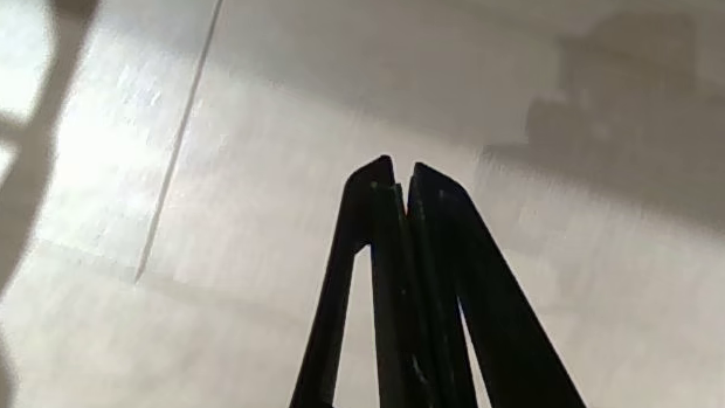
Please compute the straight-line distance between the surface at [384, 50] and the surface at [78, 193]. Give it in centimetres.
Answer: 18.2 cm
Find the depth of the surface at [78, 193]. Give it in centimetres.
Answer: 40.5 cm
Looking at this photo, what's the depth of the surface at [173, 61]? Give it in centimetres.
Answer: 39.8 cm
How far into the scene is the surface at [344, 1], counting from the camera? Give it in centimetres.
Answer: 39.6 cm
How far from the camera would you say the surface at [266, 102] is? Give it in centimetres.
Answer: 40.2 cm
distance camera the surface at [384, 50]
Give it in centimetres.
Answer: 39.9 cm
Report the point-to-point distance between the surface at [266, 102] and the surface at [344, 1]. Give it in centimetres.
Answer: 6.7 cm
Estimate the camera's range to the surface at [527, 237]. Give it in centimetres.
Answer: 41.4 cm
